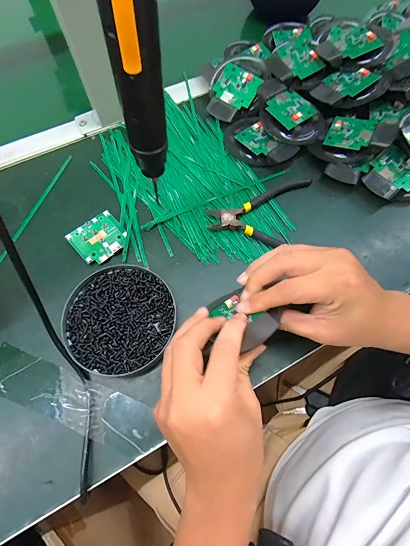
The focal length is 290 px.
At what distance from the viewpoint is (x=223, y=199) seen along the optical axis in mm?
376

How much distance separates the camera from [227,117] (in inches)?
16.61

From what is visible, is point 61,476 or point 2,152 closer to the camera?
point 61,476

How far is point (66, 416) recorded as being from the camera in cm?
27.8

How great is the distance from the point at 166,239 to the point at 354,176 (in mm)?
249

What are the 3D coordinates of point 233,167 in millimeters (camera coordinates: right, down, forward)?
(38, -143, 398)

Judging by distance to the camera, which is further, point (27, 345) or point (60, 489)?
point (27, 345)

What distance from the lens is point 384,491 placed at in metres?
0.25

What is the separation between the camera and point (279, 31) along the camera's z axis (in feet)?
1.50

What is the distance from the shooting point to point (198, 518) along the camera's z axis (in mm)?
225

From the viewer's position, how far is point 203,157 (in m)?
0.40

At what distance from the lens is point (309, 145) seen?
1.278 ft

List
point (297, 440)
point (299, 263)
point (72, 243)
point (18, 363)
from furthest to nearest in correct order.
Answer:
point (297, 440), point (72, 243), point (18, 363), point (299, 263)

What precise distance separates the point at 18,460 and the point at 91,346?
0.12 meters

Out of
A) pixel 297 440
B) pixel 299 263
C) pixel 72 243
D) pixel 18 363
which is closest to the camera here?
pixel 299 263

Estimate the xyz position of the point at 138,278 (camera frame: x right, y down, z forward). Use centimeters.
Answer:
(-7.1, 0.6, 31.6)

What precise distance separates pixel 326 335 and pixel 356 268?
0.06 meters

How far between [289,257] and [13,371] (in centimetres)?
29.3

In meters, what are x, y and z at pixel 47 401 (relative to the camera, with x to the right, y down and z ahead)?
(-0.152, 0.124, 0.285)

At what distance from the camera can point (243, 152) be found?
15.87 inches

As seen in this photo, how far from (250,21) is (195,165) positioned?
40.3cm

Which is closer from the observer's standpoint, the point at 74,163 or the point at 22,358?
the point at 22,358

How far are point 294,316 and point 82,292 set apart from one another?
21.7 cm
